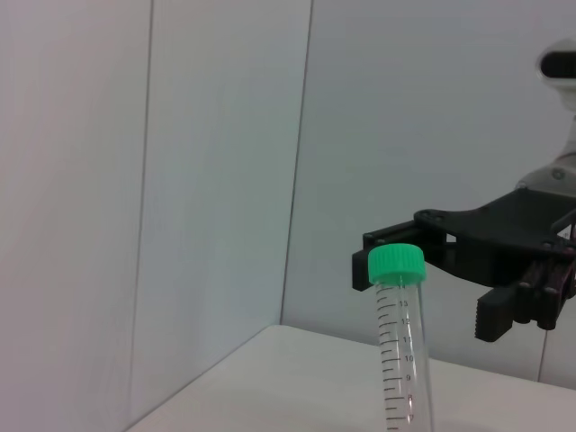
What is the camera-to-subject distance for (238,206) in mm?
694

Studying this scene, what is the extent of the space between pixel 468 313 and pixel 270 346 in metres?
0.294

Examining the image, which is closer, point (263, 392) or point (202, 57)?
point (202, 57)

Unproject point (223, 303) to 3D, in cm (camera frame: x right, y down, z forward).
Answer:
(-7.5, 10.9, 70.0)

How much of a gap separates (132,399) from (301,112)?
494 millimetres

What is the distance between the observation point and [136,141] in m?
0.485

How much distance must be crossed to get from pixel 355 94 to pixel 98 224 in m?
0.491

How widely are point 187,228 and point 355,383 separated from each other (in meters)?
0.302

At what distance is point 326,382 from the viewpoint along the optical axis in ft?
2.284

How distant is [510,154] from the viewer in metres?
0.764

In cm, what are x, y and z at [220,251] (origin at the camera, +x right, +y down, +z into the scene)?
(-7.6, 4.0, 66.6)

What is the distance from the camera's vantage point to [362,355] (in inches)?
31.27

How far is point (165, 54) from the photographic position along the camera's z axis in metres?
0.504

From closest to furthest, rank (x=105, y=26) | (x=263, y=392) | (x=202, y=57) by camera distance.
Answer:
(x=105, y=26)
(x=202, y=57)
(x=263, y=392)

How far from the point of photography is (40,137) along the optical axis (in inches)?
15.22

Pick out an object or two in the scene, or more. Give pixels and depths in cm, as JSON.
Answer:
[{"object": "pale wall", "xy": [207, 162], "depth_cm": 60.5}]

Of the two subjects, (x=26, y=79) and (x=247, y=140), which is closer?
(x=26, y=79)

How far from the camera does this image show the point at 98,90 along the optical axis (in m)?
0.432
